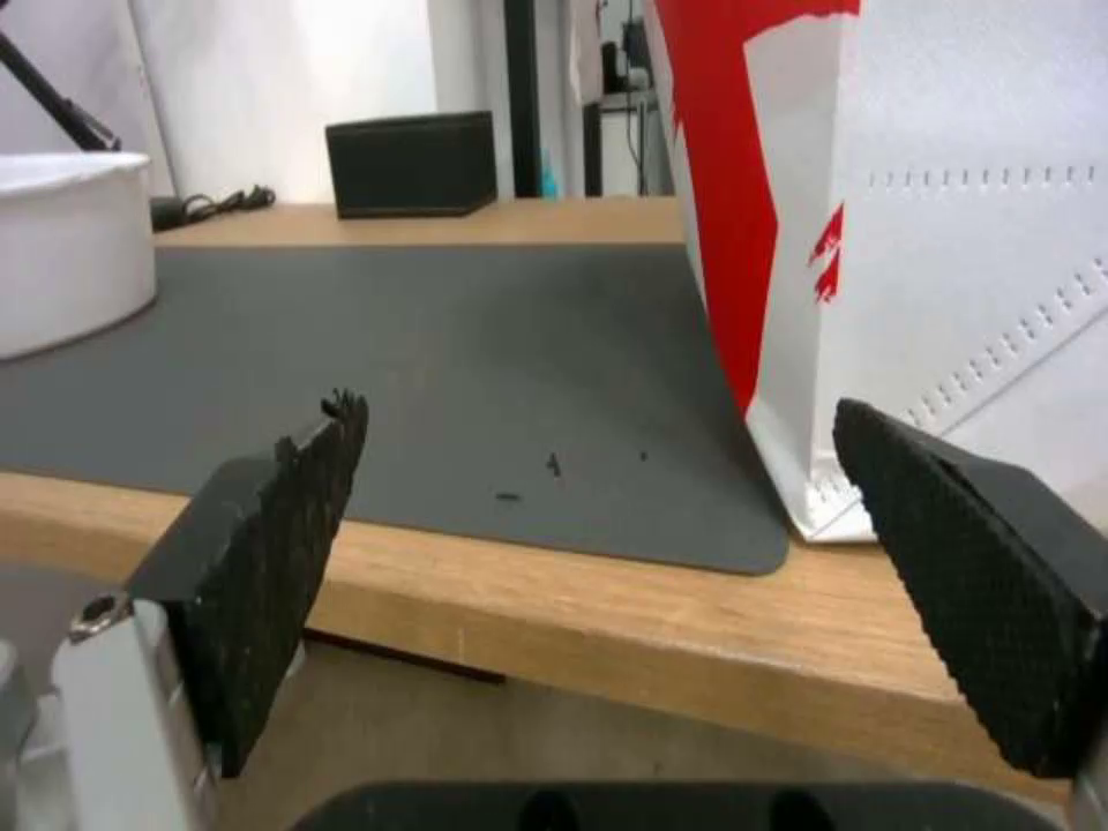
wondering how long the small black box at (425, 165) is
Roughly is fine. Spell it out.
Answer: Twenty-three centimetres.
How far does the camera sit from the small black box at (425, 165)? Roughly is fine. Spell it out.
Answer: Seventy-five centimetres.
